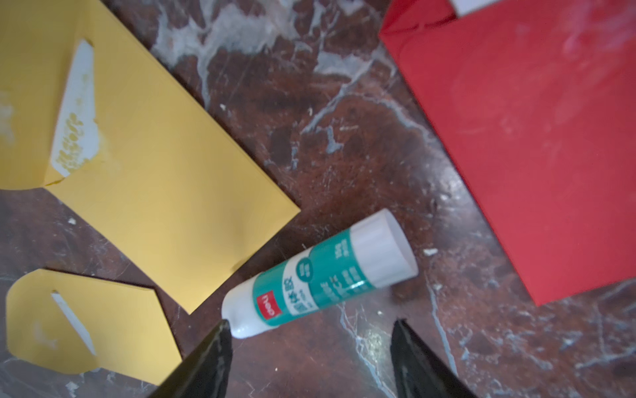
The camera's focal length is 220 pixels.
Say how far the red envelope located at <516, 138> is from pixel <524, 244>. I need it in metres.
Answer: 0.038
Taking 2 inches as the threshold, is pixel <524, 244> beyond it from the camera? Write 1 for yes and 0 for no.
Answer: 1
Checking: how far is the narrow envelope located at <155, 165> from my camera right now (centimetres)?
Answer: 10.6
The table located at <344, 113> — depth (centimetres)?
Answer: 7.9
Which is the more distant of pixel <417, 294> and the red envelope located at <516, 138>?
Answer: pixel <417, 294>
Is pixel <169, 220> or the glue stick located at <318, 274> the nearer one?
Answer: glue stick located at <318, 274>
